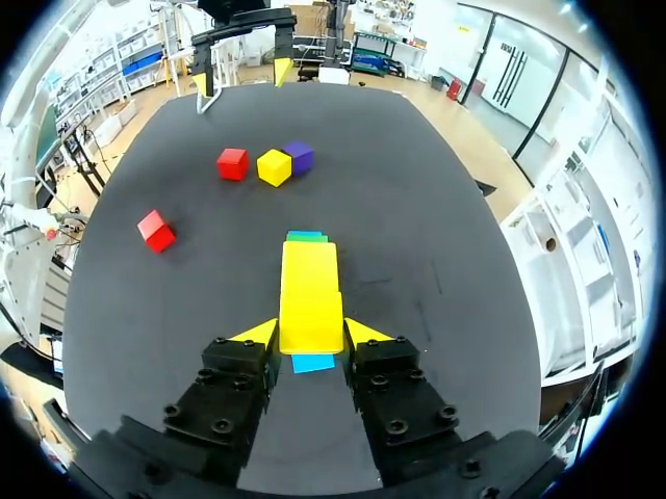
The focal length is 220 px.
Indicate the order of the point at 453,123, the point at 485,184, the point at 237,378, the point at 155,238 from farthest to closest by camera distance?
the point at 453,123, the point at 485,184, the point at 155,238, the point at 237,378

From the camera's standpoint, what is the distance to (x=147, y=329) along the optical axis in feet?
0.517

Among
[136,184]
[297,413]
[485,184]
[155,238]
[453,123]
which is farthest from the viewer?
[453,123]

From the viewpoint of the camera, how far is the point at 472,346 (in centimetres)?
17.9

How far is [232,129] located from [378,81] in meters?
3.584

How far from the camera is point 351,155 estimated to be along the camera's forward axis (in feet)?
1.011

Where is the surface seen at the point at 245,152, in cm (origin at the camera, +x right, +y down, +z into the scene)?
(-9.3, -11.4, 25.1)

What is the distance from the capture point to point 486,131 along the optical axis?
2526 millimetres

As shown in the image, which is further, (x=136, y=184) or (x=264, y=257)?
(x=136, y=184)

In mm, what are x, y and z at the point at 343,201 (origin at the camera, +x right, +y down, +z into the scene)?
(30, -49, 260)

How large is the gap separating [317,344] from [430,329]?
0.503 ft

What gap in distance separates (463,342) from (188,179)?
0.398 meters

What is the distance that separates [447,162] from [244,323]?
0.413 meters

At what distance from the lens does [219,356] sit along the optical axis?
0.071 metres

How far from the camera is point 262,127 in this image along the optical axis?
33.1 centimetres

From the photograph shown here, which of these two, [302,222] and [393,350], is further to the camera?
[302,222]

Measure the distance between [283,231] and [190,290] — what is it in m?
0.115

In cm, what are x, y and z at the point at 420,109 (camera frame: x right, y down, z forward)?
(137.0, -177.9, 232.2)

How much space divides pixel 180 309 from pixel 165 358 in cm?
5.3

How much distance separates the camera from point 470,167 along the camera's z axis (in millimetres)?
1762

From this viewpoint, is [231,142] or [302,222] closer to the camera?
[302,222]

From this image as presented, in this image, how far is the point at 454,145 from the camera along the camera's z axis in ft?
6.384

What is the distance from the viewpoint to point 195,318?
6.81 inches
